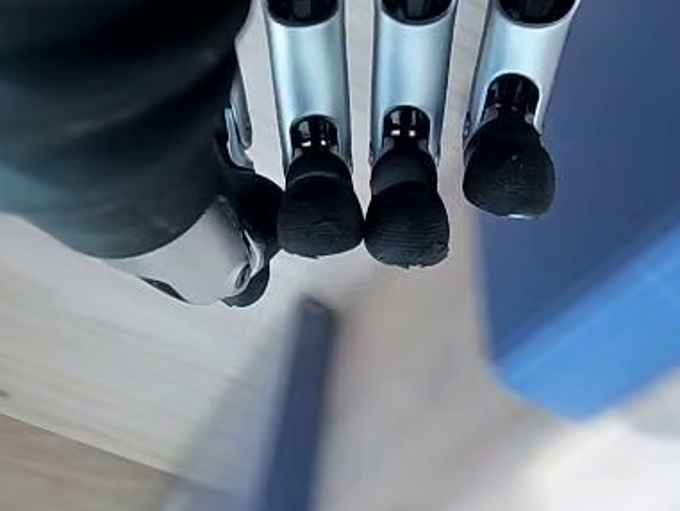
the spot at (199, 192) camera depth (m): 0.084
camera range to the spot at (431, 20) (m): 0.112
the spot at (204, 83)-to-spot at (534, 499) depth gap (m): 0.159
the spot at (113, 204) depth from viewpoint (m): 0.071
